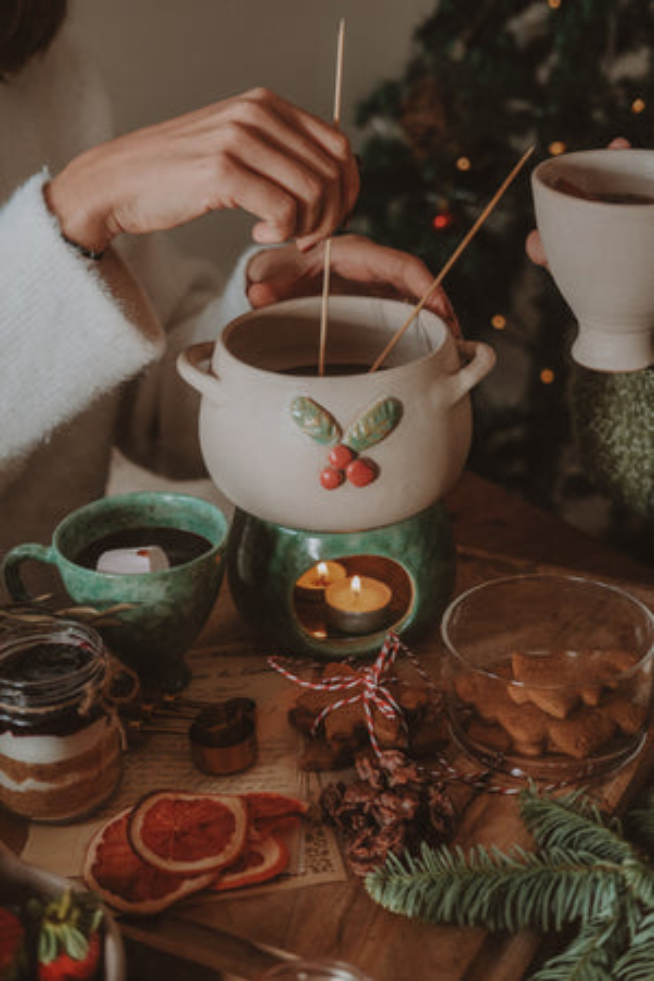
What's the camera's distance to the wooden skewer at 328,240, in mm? 923
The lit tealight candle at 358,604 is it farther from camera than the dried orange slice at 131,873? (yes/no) yes
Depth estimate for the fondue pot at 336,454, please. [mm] 853
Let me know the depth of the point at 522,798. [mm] 829
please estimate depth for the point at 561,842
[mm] 808
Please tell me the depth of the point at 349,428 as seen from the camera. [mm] 854
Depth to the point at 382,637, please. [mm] 943
